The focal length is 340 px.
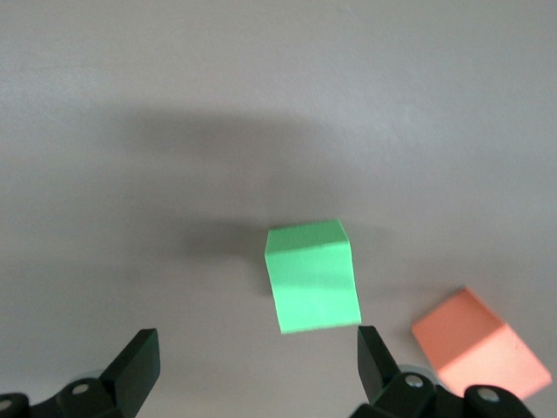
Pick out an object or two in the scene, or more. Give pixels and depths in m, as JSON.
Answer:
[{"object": "orange cube", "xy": [479, 344], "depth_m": 0.242}, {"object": "green block", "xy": [312, 275], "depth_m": 0.239}]

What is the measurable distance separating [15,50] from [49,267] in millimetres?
179

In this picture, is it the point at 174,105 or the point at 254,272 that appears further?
the point at 254,272

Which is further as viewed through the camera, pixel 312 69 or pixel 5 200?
pixel 5 200

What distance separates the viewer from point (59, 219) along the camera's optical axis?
0.287 metres

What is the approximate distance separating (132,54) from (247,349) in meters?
0.268

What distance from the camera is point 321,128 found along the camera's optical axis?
0.263 m

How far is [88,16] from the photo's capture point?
24.7 cm

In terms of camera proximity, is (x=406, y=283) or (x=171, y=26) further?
(x=406, y=283)

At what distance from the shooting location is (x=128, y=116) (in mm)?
264

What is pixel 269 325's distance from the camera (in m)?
0.307

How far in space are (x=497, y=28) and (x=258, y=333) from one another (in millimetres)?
310

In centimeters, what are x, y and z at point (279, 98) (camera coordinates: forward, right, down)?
(25.8, -0.1, -8.6)

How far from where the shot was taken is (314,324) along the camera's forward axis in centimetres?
24.8

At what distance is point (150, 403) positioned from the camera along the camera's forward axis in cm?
33.2

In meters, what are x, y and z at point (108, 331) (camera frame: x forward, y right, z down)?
(0.313, -0.161, 0.113)

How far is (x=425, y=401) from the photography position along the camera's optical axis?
0.310 ft

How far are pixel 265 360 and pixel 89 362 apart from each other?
0.559 ft
